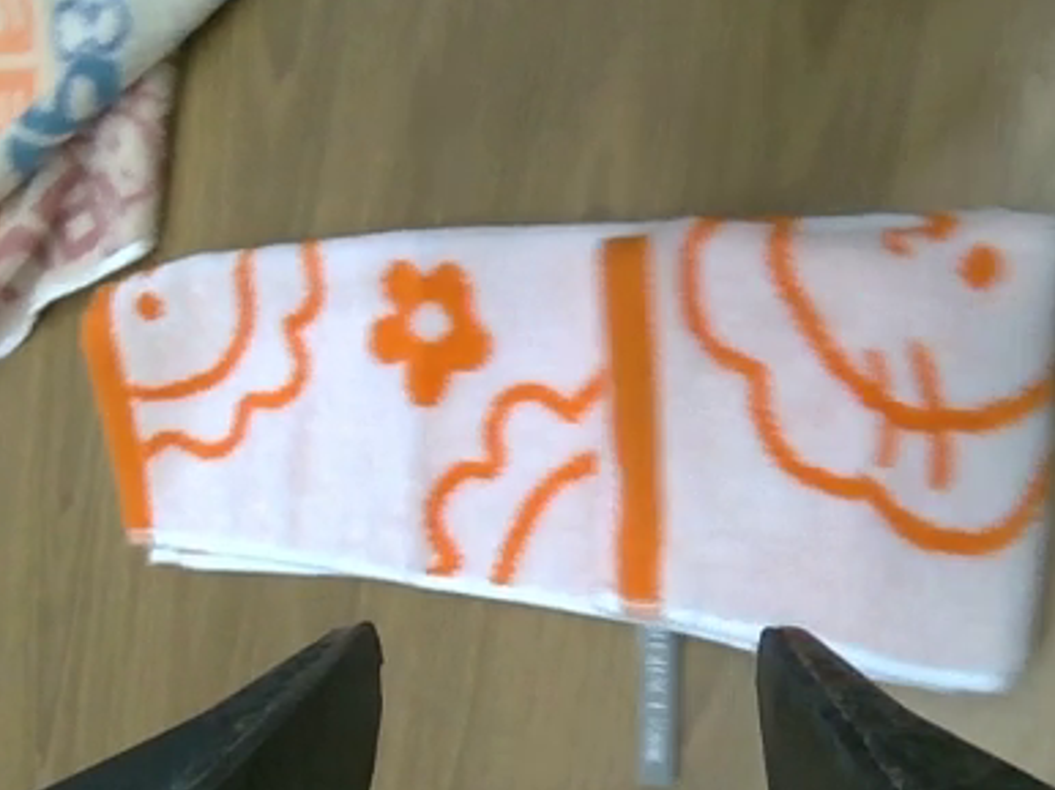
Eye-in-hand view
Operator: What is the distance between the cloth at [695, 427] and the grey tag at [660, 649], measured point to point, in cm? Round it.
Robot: Best guess: 7 centimetres.
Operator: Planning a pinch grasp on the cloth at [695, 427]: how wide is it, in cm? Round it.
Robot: My estimate is 12 centimetres.
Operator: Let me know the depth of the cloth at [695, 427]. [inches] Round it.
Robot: Maybe 12 inches.
